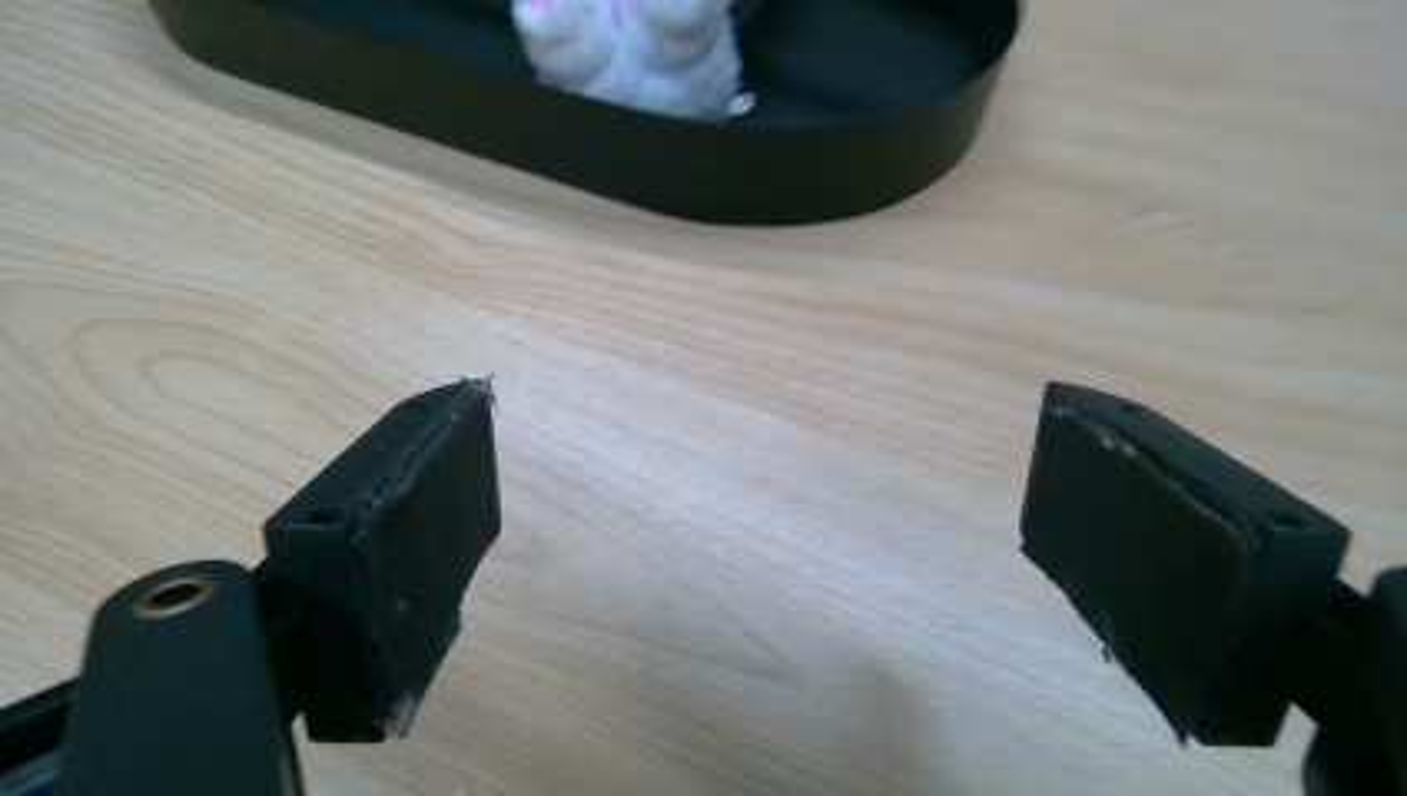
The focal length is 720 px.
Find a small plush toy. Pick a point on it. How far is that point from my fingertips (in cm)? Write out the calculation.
Where the fingertips would meet: at (758, 453), depth: about 11.2 cm
Small plush toy: at (642, 54), depth: about 17.0 cm
Ahead = object depth - fingertip depth = 17.0 - 11.2 = 5.8 cm
Right of the fingertips: about -2.3 cm
Down from the fingertips: about -9.0 cm
Total distance = sqrt(ahead^2 + right^2 + down^2) = sqrt(5.8^2 + (-2.3)^2 + (-9.0)^2) = 11.0 cm
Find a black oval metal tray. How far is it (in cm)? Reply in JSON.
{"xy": [867, 71], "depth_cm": 23.1}
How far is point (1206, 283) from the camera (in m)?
0.180
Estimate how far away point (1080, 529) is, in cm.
8.8
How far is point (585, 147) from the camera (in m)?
0.184
